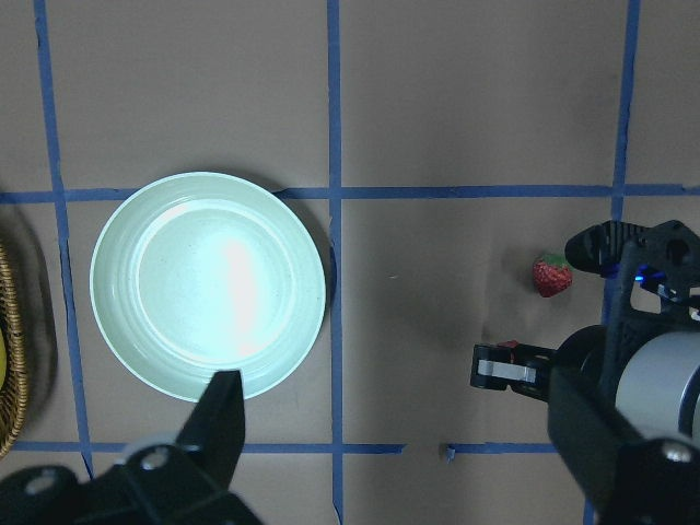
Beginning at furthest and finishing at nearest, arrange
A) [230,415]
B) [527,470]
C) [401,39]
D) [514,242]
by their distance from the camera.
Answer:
[527,470]
[514,242]
[401,39]
[230,415]

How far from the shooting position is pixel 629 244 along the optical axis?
273 mm

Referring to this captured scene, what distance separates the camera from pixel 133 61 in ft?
1.36

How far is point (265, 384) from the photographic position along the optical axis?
1.449 feet

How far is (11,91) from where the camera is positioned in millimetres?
421

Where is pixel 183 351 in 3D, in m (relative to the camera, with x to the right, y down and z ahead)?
(-0.155, 0.081, 0.452)

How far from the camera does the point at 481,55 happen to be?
0.41m

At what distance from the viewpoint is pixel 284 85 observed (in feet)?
1.37

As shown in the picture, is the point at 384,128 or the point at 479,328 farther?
the point at 479,328

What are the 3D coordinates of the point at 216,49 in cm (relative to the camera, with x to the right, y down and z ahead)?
(-11.5, -17.0, 41.2)

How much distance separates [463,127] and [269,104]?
0.523 feet

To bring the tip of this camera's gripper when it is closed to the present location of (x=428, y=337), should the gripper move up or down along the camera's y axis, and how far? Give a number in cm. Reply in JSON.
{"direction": "down", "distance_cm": 3.0}

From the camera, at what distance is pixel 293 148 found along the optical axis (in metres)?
0.42

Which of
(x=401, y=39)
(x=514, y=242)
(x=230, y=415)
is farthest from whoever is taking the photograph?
(x=514, y=242)

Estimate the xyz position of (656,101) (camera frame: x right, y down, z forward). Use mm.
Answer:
(241, -129, 413)

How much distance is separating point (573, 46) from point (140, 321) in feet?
1.40

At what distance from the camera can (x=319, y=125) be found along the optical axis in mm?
421

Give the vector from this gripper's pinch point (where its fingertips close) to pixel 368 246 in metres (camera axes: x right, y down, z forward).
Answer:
(-0.003, -0.050, 0.280)

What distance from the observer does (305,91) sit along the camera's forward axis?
0.42 m

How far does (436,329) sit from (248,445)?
205 millimetres

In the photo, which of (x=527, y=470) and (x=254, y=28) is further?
(x=527, y=470)

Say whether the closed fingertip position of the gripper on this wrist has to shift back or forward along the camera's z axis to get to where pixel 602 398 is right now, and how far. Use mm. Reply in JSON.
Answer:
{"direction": "back", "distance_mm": 35}

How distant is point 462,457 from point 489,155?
275 millimetres

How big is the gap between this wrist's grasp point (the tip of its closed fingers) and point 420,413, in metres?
0.33

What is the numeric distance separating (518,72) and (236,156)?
0.24 m

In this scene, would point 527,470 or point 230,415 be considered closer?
point 230,415
